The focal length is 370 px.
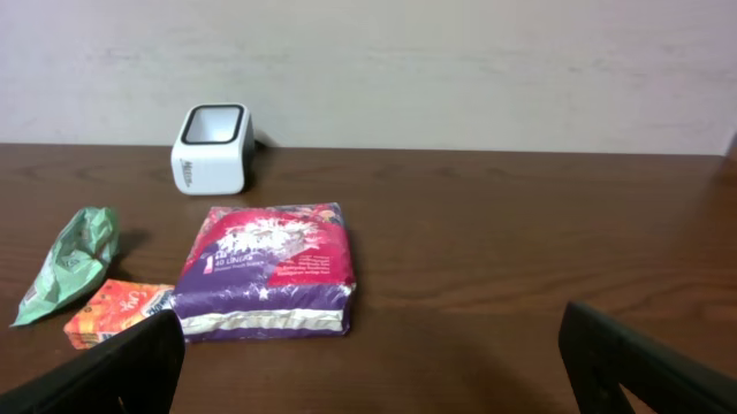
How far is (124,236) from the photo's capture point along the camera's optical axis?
1.336 ft

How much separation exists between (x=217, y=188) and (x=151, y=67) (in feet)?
0.820

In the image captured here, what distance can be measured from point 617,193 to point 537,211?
0.424 ft

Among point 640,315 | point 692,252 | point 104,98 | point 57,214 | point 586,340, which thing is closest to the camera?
point 586,340

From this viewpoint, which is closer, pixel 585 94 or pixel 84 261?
pixel 84 261

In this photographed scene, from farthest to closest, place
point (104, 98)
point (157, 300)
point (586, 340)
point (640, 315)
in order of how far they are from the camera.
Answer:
point (104, 98) > point (640, 315) > point (157, 300) > point (586, 340)

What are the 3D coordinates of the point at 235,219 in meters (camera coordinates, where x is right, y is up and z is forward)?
(-0.113, -0.012, 0.326)

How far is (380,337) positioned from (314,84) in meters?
0.406

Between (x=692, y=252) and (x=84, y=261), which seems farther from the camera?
(x=692, y=252)

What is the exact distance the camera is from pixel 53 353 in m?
0.279

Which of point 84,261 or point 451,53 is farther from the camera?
point 451,53

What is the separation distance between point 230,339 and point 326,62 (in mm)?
409

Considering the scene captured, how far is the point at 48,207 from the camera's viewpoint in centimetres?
46.0

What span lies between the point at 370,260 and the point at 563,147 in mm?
413

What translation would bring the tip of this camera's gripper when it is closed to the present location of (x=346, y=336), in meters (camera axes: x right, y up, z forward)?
(-0.015, -0.068, 0.197)

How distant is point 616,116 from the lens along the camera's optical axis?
0.565 meters

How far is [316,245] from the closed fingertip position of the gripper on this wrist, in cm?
20.3

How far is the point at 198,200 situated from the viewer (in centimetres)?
47.2

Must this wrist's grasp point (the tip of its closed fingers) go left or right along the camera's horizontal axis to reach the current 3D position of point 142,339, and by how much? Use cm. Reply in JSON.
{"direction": "left", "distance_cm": 4.6}

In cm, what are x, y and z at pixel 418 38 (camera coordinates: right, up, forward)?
(7.5, 23.5, 52.4)

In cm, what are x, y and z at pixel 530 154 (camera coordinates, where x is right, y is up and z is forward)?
(26.2, 8.1, 59.1)

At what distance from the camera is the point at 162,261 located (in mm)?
371

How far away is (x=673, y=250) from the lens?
381mm

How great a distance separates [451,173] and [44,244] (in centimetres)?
49.6

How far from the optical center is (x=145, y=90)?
1.912ft

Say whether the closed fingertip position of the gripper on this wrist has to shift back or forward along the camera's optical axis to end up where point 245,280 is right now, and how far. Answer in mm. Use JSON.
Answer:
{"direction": "forward", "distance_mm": 170}

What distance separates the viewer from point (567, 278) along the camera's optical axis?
1.130 feet
